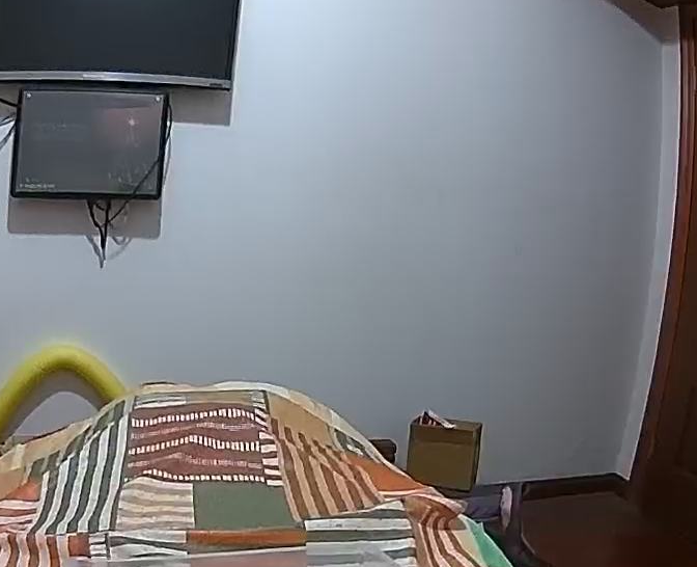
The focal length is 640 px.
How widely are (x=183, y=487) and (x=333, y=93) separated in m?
1.395

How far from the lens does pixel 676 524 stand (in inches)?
81.37

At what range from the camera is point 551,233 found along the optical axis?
2.175m

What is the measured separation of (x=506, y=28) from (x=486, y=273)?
85.3cm

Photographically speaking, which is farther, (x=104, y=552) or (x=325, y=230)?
(x=325, y=230)

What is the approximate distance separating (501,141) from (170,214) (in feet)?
3.582

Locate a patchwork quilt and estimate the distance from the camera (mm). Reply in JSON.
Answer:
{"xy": [231, 467], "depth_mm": 752}

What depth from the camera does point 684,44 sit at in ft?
7.325

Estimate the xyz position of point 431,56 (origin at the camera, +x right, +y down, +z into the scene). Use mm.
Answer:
(273, -727, 1935)

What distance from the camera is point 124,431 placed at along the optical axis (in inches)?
31.68

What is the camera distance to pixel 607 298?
2312 millimetres

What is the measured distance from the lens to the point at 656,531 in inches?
82.51

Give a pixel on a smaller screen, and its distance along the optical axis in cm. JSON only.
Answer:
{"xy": [88, 143], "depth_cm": 151.6}

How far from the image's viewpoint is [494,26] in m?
2.010

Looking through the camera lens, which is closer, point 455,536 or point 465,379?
point 455,536

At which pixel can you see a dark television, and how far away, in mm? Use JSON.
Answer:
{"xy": [102, 11], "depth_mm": 1496}

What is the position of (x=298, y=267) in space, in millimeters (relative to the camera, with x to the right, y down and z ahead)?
(-144, -47, 1846)

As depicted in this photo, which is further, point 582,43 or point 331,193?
point 582,43

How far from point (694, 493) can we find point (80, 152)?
229.7 cm

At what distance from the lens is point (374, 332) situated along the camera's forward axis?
196.1 centimetres
